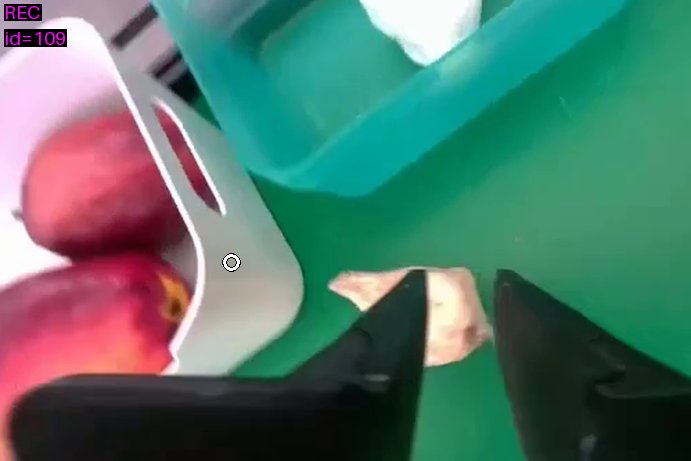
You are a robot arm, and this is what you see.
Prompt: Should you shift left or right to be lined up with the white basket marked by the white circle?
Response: left

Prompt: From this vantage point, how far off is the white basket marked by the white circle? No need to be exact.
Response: 16 centimeters

